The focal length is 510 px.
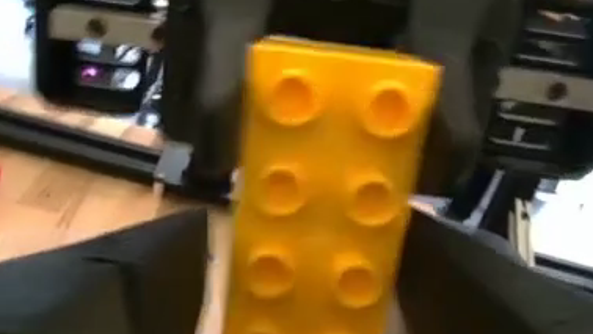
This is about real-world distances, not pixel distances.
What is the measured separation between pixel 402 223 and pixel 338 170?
16mm

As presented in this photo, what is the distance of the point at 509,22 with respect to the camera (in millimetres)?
145

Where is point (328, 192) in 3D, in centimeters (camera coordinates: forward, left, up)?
(9.2, -0.5, -0.4)

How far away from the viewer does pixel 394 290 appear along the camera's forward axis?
10.1cm

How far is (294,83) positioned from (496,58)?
0.08 metres

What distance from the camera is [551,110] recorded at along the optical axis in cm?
17.6

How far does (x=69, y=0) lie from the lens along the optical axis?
153 millimetres

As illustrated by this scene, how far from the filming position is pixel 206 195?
592mm

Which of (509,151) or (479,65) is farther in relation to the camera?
(509,151)

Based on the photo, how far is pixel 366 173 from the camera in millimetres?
92

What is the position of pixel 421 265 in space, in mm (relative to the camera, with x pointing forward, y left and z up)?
(90, -21, -17)

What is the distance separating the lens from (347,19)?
0.16m

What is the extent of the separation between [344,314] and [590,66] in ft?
0.41

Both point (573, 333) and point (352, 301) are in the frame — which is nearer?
point (573, 333)

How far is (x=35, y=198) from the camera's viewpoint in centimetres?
49.1

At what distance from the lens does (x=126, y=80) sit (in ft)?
0.55

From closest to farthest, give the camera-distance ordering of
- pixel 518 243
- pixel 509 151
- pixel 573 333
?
pixel 573 333
pixel 509 151
pixel 518 243

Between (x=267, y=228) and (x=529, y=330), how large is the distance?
0.149 feet

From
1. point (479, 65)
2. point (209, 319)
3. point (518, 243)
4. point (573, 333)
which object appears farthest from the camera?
point (518, 243)

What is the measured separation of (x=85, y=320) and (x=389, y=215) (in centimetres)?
5.7

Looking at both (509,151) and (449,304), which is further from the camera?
(509,151)

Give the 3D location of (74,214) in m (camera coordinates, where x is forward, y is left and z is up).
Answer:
(0.493, 0.223, -0.047)

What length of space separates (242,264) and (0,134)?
575 mm
